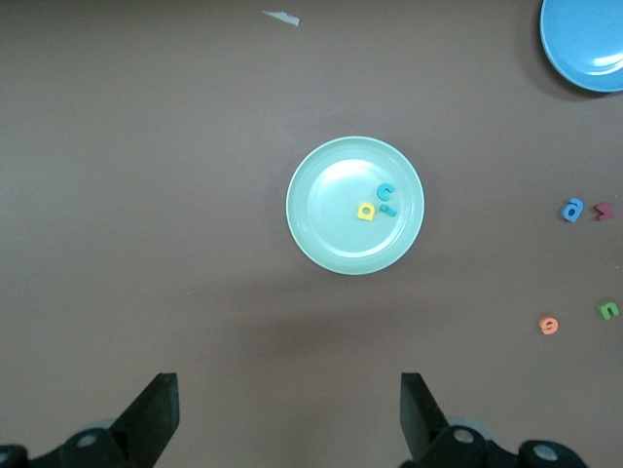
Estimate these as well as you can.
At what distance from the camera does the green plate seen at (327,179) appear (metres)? 0.552 m
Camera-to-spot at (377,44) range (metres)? 0.538 m
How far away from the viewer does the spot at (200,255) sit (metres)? 0.572 m
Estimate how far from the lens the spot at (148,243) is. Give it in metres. 0.570 m
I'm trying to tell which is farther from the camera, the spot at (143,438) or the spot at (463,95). The spot at (463,95)
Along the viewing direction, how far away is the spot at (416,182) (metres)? 0.535 m
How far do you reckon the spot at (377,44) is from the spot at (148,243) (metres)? 0.446 m
